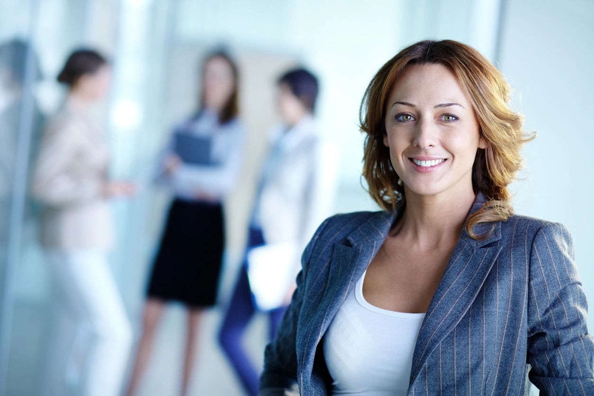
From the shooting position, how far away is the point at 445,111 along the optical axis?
131 centimetres

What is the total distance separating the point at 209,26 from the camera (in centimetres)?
452

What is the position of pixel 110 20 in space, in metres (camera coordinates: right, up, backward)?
(-1.28, 1.21, -3.92)

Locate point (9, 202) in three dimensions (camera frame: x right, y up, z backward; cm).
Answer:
(-157, -2, -313)

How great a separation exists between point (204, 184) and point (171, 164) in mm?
251

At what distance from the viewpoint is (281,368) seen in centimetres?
151

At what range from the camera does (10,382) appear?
129 inches

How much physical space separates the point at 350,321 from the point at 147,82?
11.6 feet

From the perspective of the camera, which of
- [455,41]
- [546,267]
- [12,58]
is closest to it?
[546,267]

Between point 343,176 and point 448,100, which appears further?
point 343,176

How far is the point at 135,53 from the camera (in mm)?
4254

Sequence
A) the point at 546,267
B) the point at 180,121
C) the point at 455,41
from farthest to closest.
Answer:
the point at 180,121 → the point at 455,41 → the point at 546,267

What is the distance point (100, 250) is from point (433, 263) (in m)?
2.21

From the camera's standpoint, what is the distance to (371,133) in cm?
158

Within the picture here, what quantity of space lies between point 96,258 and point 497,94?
242 centimetres

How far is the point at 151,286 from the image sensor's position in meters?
3.39

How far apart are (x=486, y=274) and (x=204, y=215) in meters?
2.34

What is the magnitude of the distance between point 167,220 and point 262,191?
0.60 m

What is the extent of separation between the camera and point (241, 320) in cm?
319

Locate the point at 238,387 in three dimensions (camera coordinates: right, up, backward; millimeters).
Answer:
(-379, -1221, -3684)

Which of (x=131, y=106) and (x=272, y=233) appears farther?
(x=131, y=106)

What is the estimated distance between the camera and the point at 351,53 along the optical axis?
415 cm

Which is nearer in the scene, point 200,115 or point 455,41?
point 455,41
